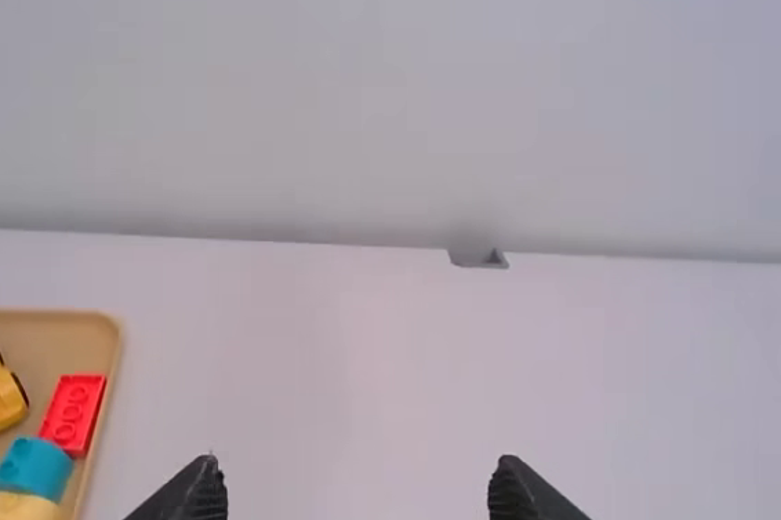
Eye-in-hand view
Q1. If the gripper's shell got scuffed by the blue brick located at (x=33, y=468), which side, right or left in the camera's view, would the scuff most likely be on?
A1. left

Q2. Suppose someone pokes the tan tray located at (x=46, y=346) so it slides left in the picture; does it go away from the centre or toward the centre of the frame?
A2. away from the centre

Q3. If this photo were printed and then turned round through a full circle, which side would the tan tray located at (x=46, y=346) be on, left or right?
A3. left

